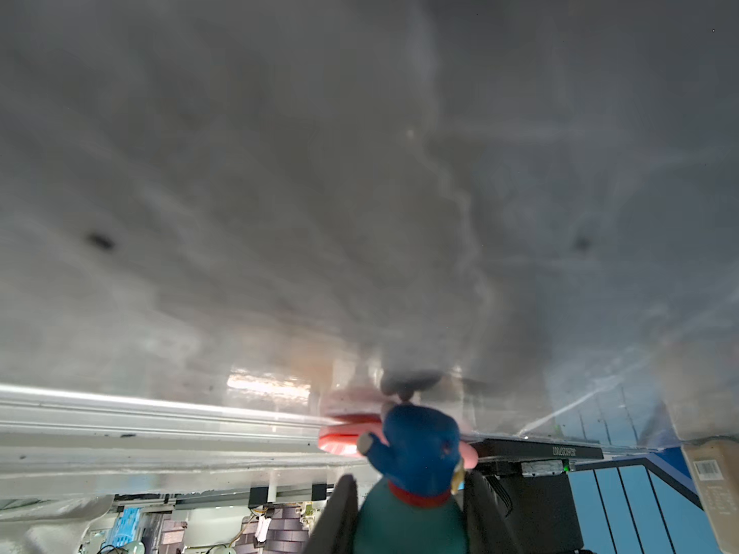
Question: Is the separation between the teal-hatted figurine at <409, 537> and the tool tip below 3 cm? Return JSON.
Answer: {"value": true}

